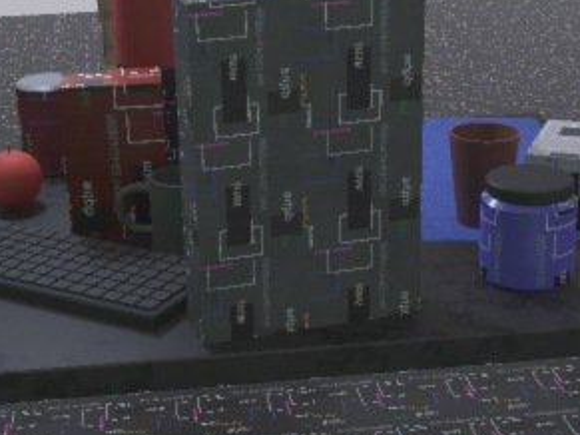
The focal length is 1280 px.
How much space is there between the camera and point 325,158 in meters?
1.053

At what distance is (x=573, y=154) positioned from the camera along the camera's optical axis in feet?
4.233

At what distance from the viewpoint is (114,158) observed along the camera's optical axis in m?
1.282

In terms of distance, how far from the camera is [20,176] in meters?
1.368

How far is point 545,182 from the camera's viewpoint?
115.0cm

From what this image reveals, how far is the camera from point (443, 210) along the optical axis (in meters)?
1.368

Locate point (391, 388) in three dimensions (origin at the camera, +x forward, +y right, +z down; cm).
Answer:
(241.4, 19.0, 32.0)

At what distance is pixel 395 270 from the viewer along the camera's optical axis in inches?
43.66

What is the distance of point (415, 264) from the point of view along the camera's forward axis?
3.652ft

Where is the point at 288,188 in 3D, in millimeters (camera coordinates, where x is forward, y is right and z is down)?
(1051, -2, -24)

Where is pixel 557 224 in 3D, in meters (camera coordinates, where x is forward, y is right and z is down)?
(1.140, 0.236, 0.006)

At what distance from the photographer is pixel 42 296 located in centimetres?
115.3
